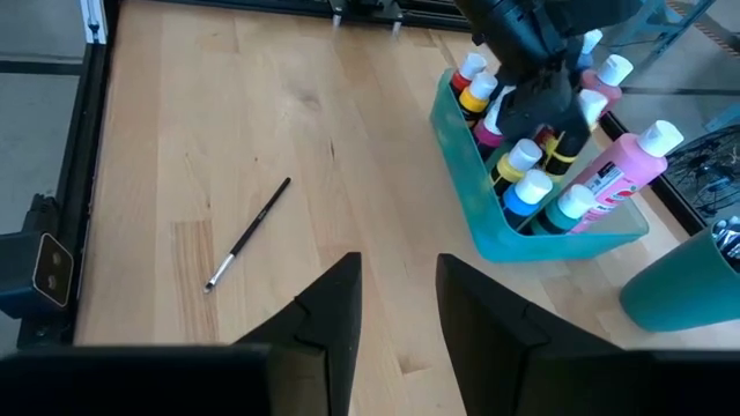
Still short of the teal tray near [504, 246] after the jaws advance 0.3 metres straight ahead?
no
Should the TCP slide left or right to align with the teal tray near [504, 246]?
right
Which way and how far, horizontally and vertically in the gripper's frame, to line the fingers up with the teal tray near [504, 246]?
right 0.127 metres; down 0.117 metres
